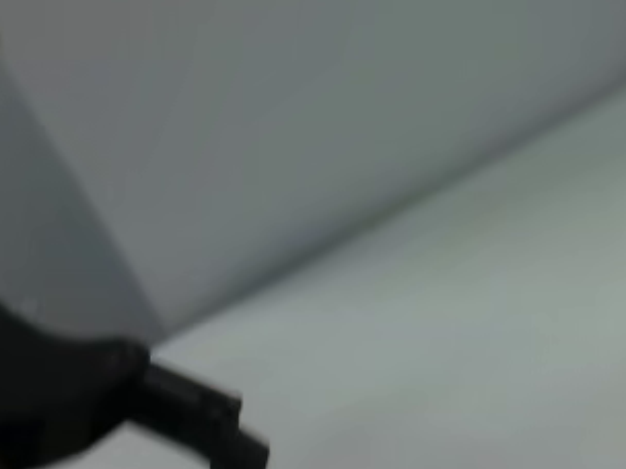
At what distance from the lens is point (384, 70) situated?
819 millimetres

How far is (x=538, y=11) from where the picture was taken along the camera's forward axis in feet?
2.732

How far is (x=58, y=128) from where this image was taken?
0.783 metres

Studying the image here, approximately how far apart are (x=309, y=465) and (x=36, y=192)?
576 millimetres

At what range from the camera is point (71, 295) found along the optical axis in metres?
1.165

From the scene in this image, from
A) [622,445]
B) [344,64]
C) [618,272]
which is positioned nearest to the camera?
[622,445]

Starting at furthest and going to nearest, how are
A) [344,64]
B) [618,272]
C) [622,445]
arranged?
[344,64], [618,272], [622,445]

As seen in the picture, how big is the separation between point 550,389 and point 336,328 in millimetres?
186

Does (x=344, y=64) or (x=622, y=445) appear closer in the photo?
(x=622, y=445)

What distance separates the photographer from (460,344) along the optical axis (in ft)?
2.162

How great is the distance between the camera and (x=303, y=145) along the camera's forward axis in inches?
32.47

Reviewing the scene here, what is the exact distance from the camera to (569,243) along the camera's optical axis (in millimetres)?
702

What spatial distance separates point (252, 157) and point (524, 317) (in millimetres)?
243

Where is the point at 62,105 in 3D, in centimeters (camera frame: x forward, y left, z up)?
(77.9, 15.4, 8.0)

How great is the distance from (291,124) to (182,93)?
0.075 meters

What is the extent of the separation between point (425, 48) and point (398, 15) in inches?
1.15

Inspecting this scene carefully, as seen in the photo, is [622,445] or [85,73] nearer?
[622,445]

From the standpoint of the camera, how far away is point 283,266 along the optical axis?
0.848 metres

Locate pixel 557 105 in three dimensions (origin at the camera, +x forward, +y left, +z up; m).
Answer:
(0.856, -0.170, 0.089)

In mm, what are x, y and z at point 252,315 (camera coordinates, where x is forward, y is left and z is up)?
(812, 39, -52)

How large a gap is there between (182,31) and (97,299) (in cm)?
44.9

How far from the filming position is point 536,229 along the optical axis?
0.737 m
